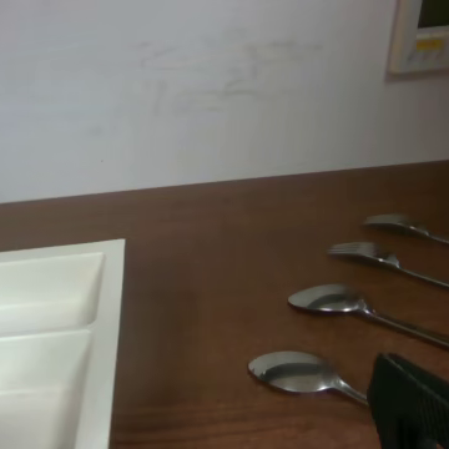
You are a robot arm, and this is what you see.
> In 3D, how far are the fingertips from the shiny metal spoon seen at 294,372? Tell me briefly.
It's 0.244m.
